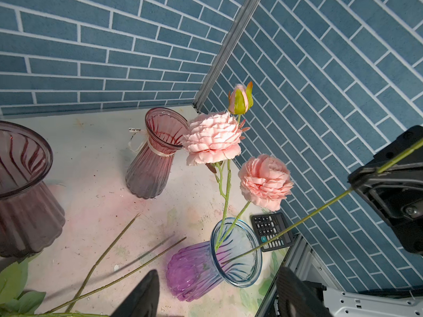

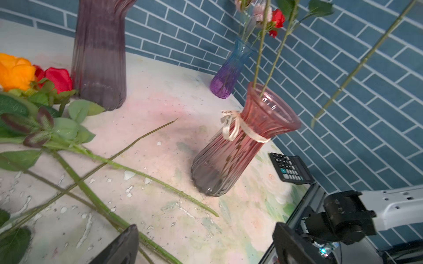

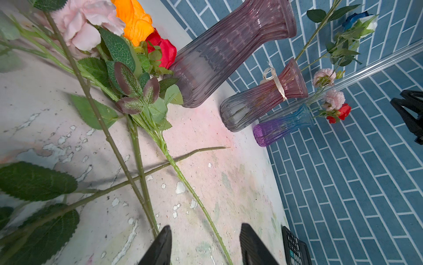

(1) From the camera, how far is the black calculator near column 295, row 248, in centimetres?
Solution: I'd estimate 54.4cm.
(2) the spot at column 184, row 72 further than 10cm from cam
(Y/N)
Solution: Y
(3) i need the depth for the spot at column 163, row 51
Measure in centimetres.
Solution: About 24.1cm from the camera.
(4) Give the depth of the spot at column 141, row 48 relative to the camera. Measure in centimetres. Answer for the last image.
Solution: Around 22.3cm.
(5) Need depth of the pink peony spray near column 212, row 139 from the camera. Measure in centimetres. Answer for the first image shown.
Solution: Close to 18.4cm.
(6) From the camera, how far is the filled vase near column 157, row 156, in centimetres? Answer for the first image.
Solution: About 38.4cm.
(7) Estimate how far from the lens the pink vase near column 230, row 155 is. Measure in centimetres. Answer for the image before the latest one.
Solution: Maybe 26.6cm.
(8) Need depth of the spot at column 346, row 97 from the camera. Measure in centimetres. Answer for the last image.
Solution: The spot at column 346, row 97 sits about 71.1cm away.
